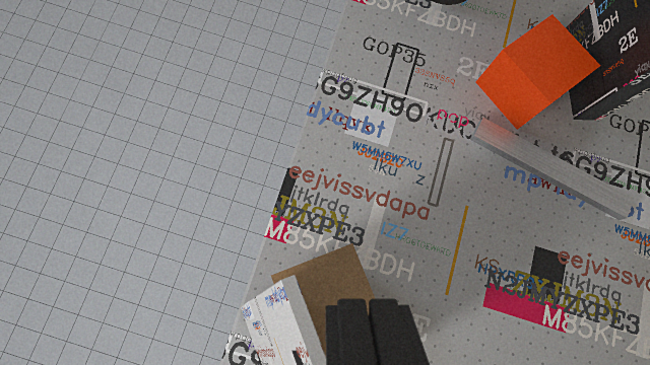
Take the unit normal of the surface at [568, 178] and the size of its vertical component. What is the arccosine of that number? 1 deg.
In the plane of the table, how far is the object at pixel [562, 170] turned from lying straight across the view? 29 deg.
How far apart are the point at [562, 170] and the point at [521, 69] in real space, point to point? 7.8 centimeters.
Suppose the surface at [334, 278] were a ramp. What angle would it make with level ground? 0 deg.
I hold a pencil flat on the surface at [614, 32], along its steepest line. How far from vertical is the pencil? 0 deg.
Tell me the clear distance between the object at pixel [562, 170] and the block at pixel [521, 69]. 0.8 centimeters.
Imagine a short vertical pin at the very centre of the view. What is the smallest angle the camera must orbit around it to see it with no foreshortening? 75 deg.
